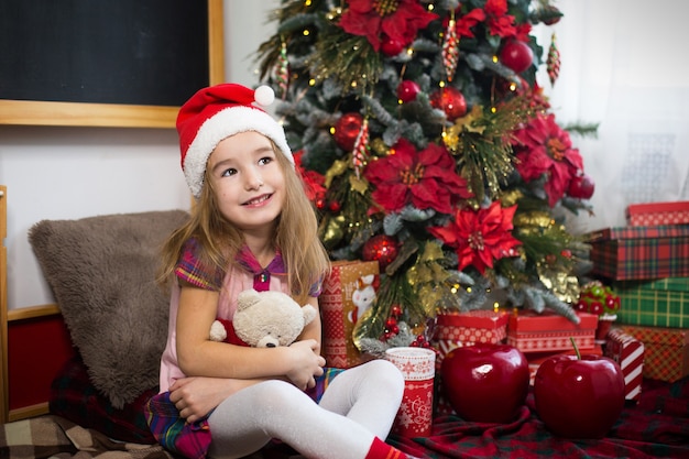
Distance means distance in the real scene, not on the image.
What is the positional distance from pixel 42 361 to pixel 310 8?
1.20 metres

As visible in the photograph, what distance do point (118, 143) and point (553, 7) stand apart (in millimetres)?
1314

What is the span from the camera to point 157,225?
77.3 inches

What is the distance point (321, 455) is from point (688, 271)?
1.38m

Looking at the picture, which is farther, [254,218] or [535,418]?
[535,418]

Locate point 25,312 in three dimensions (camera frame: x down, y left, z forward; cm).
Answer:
(21, 82, 178)

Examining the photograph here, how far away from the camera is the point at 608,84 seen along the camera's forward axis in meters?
2.18

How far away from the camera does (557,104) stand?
2.26 m

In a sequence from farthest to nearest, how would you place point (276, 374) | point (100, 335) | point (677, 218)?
point (677, 218) → point (100, 335) → point (276, 374)

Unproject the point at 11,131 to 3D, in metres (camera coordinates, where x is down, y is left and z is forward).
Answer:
(-0.26, 0.88, 1.84)

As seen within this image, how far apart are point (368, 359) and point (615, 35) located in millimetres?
1281

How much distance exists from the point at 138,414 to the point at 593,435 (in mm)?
1016

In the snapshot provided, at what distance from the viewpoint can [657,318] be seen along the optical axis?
2023mm

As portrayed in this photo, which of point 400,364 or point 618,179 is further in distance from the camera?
point 618,179

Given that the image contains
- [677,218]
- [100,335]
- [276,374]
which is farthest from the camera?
[677,218]

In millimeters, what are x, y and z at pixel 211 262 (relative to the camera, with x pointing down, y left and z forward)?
(64, 258, 1352)

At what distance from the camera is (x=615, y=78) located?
214cm

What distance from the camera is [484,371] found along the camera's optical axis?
159 centimetres

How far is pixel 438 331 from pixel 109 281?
85 cm

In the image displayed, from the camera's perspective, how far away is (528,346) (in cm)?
184

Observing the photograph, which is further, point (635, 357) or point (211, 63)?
point (211, 63)

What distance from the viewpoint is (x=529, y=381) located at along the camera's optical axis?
1818 millimetres

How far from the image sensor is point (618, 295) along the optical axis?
81.7 inches
